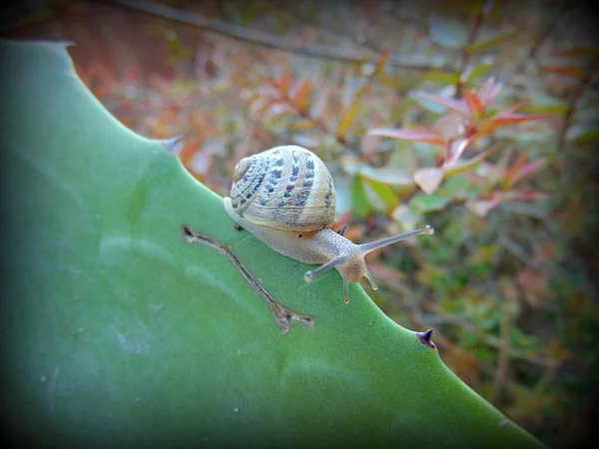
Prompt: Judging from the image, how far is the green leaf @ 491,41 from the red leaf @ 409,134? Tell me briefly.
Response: Best guess: 9.8cm.

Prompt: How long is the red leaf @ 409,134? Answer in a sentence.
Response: It's about 3.2cm long.

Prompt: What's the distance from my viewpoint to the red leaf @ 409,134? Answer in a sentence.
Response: Its depth is about 28.3cm.

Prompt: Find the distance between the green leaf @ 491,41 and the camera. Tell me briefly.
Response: About 34.4cm from the camera.

